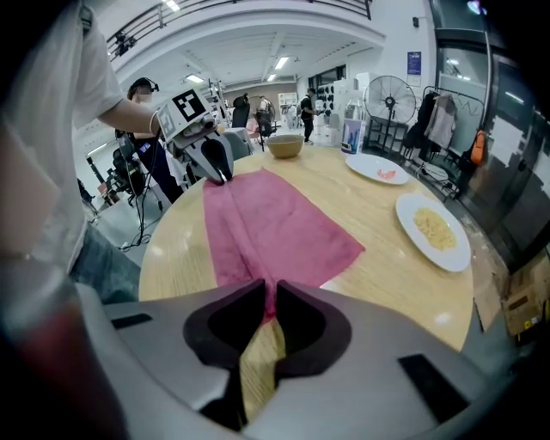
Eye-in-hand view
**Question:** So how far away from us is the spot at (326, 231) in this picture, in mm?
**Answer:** about 156 millimetres

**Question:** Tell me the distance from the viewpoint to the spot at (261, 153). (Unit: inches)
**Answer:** about 16.3 inches

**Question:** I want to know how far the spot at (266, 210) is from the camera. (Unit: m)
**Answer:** about 0.198 metres

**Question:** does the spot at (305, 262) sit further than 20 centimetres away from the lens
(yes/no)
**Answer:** no

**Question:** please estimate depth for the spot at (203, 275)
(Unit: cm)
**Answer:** about 13.3 centimetres

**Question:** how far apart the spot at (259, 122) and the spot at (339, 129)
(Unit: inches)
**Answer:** about 86.8 inches

